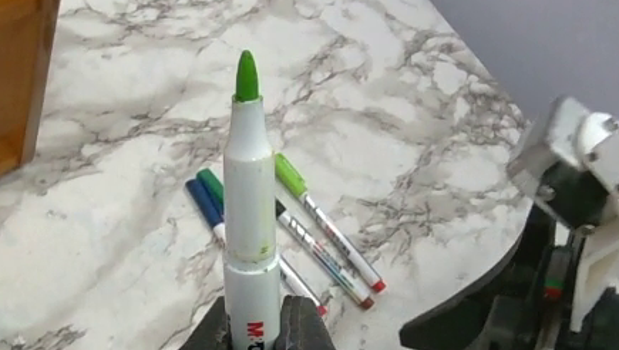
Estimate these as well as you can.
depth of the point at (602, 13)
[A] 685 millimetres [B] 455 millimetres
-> A
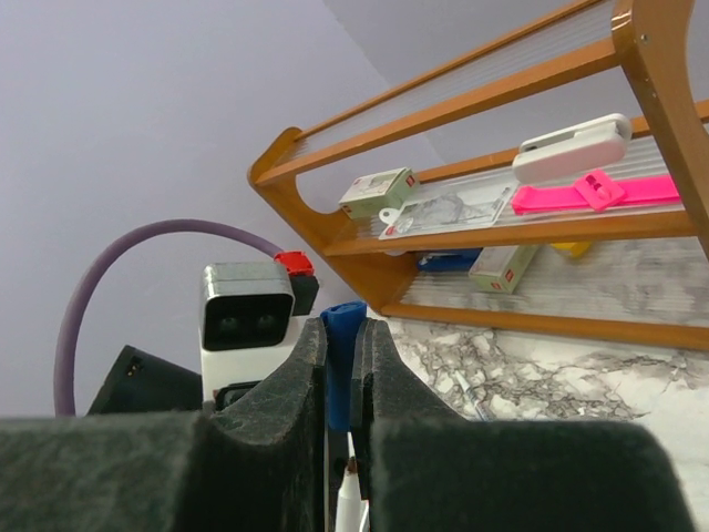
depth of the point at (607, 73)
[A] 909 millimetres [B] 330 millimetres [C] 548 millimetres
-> C
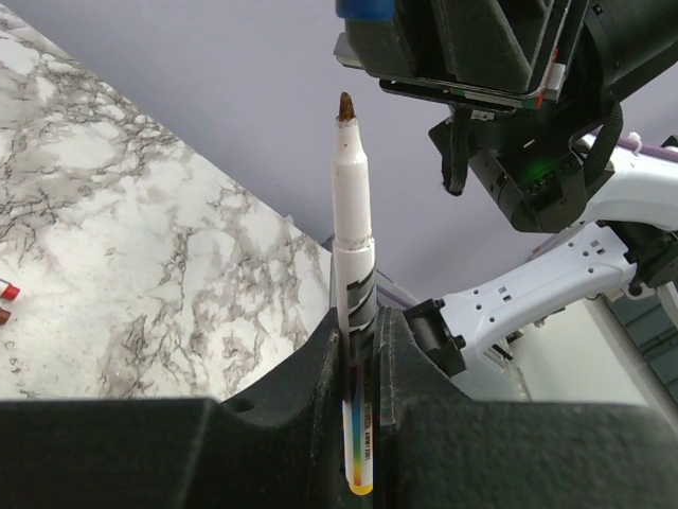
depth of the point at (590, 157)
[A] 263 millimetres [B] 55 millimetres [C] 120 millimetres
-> A
